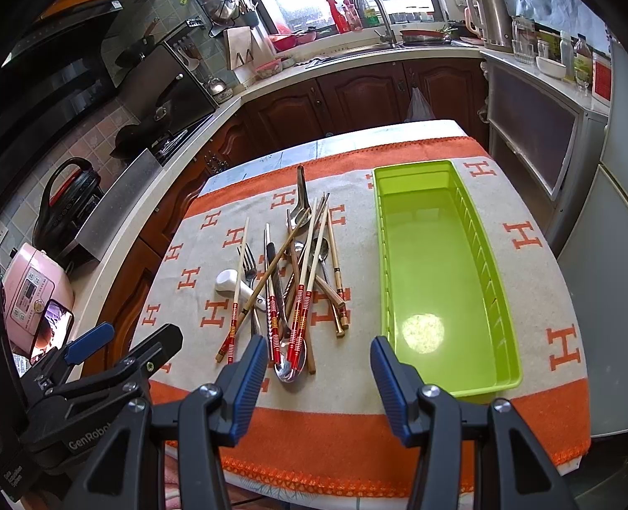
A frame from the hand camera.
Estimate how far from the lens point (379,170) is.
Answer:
Approximately 34.1 centimeters
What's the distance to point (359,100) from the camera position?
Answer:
Approximately 94.5 centimeters
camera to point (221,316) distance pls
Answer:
Approximately 33.5 centimeters
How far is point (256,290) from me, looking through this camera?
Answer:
Approximately 31.6 centimeters
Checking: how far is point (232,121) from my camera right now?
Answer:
Approximately 92.8 centimeters
